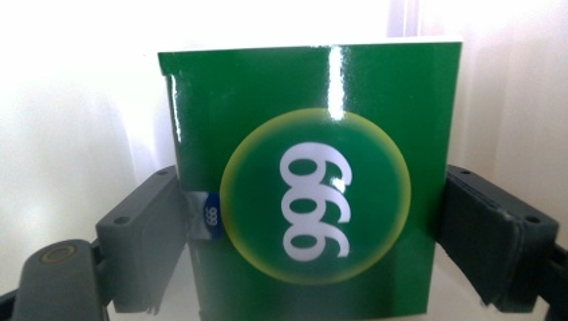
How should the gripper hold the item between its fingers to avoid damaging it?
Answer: Grip its sides gently, without crushing it.
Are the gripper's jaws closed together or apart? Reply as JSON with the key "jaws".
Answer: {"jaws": "apart"}
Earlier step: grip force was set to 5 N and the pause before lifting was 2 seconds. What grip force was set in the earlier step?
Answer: 5 N
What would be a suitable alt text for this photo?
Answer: A shiny green box with a round emblem sits between two dark gripper fingers against a pale background.
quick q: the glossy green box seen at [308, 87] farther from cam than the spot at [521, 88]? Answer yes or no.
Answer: no
